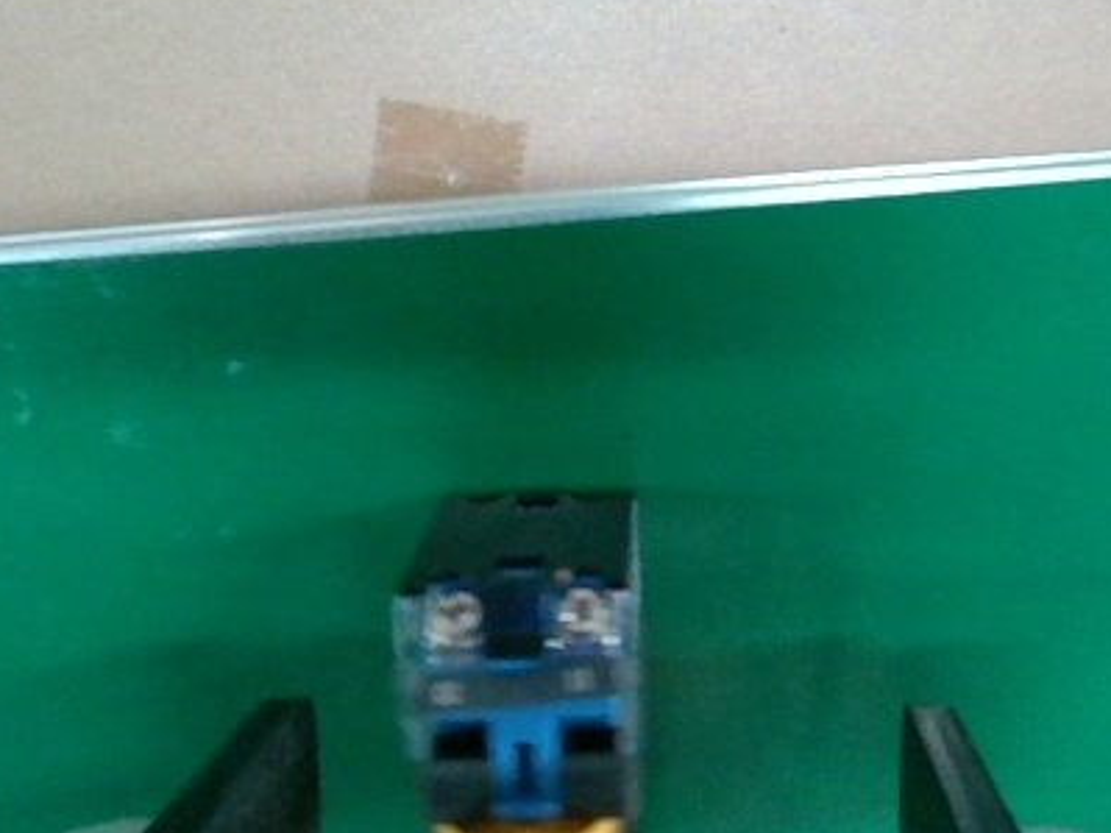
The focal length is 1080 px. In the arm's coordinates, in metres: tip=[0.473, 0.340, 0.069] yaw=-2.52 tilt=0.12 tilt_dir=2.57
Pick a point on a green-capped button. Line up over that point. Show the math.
Green-capped button: at (519, 748)
Going straight down, the gripper lands at: (618, 739)
Error right in the image ≈ -0.011 m
Error up in the image ≈ 0.017 m
Image right, in the arm's axes = (cos(yaw), sin(yaw)) = (cos(-2.52), sin(-2.52)) = (-0.813, -0.582)
Image up, in the arm's axes = (-sin(yaw), cos(yaw)) = (0.582, -0.813)
Move = error right × image right + error up × image up = -0.011 × (-0.813, -0.582) + 0.017 × (0.582, -0.813) = (0.019, -0.007) m
Target = tip + move = (0.473, 0.340) + (0.019, -0.007) = (0.492, 0.333) m
Distance to move = √(0.019² + (-0.007)²) = 0.02025 m
Lined up before the move (within 0.02 m)? 0.02025 ≥ 0.02, so no
